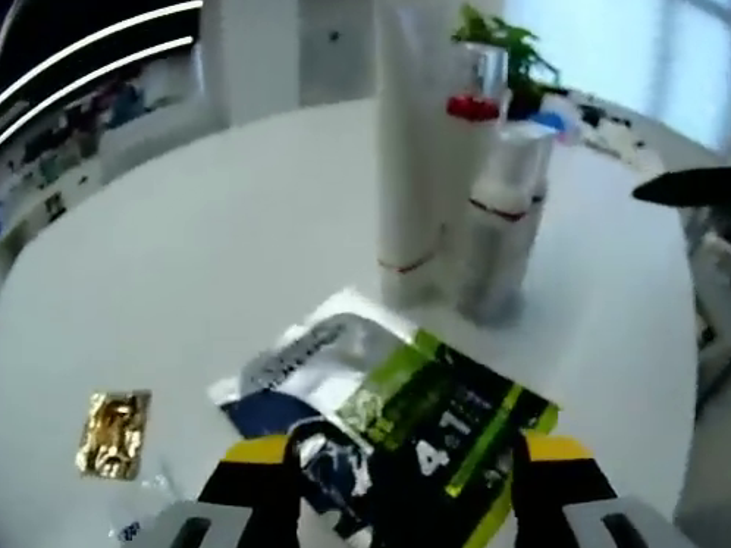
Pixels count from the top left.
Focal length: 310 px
The depth at the white bottle at (499, 228) is 14.2 cm.
Between the white table at (191, 265) and the red-collared pump bottle at (473, 103), the one that lies farther from the camera is the white table.
When the spot at (592, 310) and the tall white tube at (411, 132) are compared by distance to the camera, the closer is the tall white tube at (411, 132).
In this image, the depth of the spot at (445, 316) is roughly 19.7 cm.
From the lens, the spot at (251, 193) is about 38.5 cm away.
In the real scene, the white bottle at (499, 228) and the spot at (592, 310) are separated by 12.8 cm, point to point.
